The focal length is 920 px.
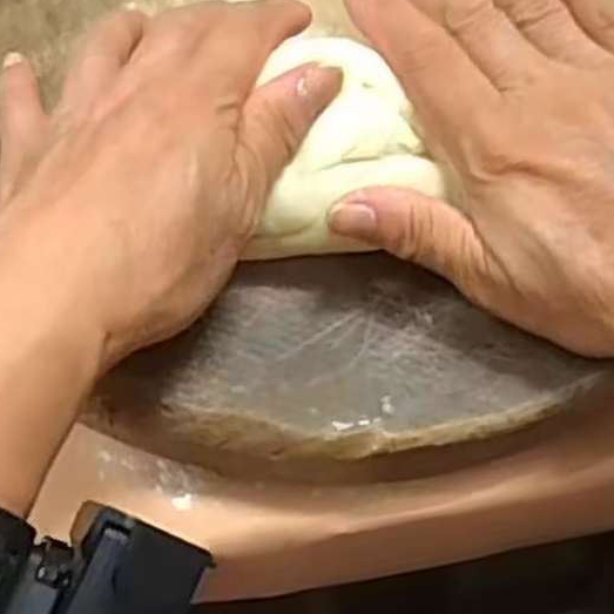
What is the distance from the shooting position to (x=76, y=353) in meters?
0.223

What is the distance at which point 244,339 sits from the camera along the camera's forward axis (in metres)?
0.292

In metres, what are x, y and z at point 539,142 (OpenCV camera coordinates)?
(0.065, -0.046, 0.260)

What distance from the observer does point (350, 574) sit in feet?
1.017

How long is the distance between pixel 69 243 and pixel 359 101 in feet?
0.326

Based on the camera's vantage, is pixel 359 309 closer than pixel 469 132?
No

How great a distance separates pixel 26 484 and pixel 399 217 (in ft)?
0.416

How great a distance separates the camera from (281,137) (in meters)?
0.272

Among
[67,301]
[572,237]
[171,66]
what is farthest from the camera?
[171,66]

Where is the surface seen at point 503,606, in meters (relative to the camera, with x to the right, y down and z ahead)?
(0.209, 0.319, 0.951)

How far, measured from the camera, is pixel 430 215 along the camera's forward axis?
269mm

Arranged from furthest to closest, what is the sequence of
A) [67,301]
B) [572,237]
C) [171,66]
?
[171,66] → [572,237] → [67,301]

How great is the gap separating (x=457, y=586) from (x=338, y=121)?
0.780 metres

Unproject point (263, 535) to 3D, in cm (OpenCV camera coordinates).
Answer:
(-1.4, 7.7, 30.6)

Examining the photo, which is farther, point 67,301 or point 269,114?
point 269,114

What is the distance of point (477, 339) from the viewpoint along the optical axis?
293mm

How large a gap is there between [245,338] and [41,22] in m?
0.149

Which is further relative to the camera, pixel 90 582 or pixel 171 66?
pixel 171 66

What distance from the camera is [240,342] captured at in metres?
0.291

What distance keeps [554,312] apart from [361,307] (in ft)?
0.213

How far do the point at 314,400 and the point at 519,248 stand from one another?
77mm

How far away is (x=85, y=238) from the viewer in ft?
0.763

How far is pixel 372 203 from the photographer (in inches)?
10.59
